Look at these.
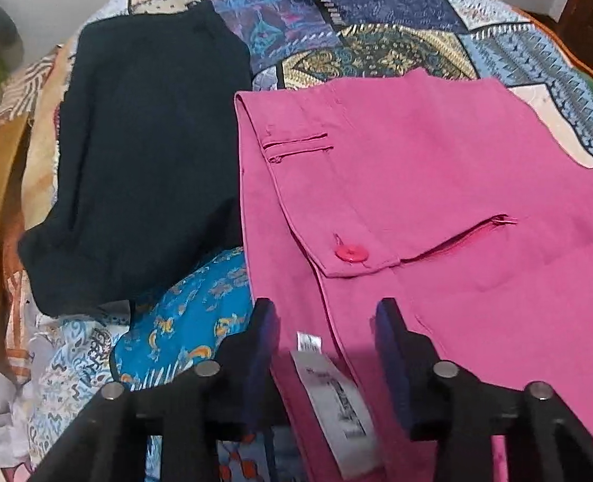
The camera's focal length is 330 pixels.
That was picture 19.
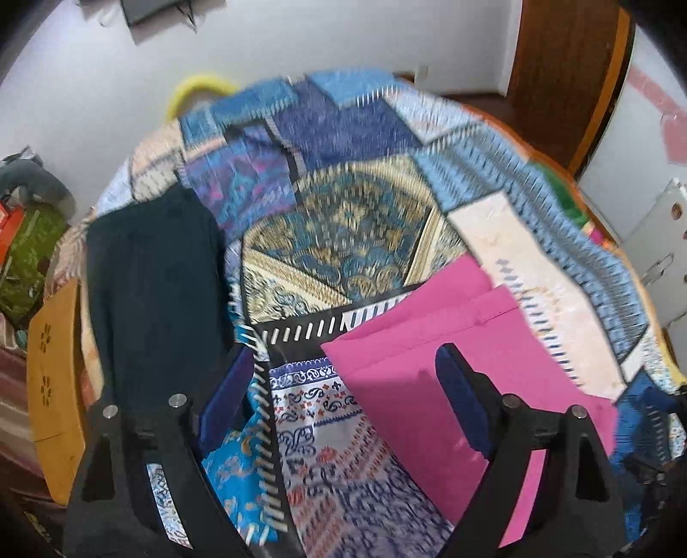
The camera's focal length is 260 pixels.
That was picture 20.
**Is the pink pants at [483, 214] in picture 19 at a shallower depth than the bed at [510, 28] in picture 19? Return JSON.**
{"estimate": true}

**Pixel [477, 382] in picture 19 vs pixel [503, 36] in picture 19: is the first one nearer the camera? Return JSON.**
{"estimate": true}

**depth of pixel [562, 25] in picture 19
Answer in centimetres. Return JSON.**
{"estimate_cm": 120.8}

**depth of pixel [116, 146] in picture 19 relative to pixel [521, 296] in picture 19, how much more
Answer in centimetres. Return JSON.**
{"estimate_cm": 9.8}

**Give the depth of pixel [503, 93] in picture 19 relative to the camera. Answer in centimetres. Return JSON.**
{"estimate_cm": 28.5}

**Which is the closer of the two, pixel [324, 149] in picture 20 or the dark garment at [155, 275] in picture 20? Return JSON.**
{"estimate": "dark garment at [155, 275] in picture 20"}

